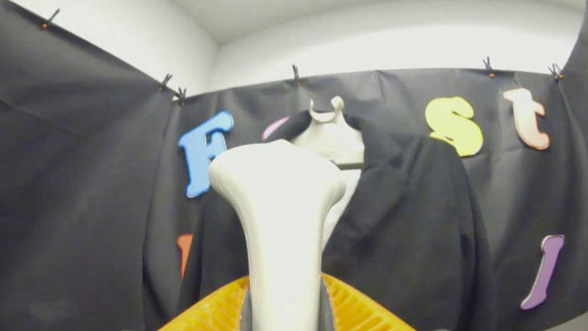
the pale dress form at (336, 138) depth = 15.8 inches
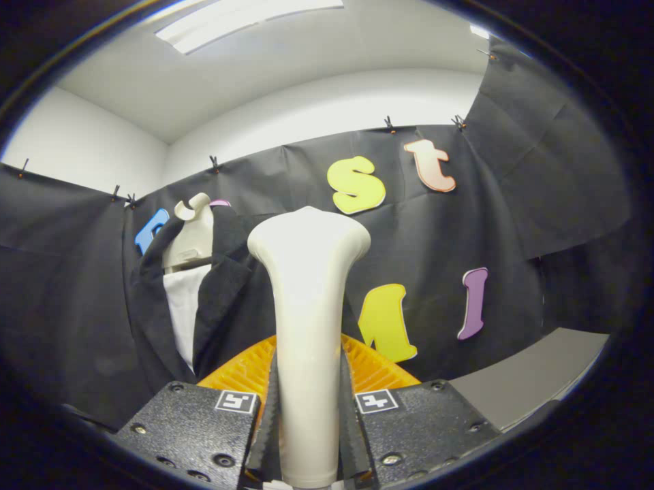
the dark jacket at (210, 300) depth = 9.4 inches
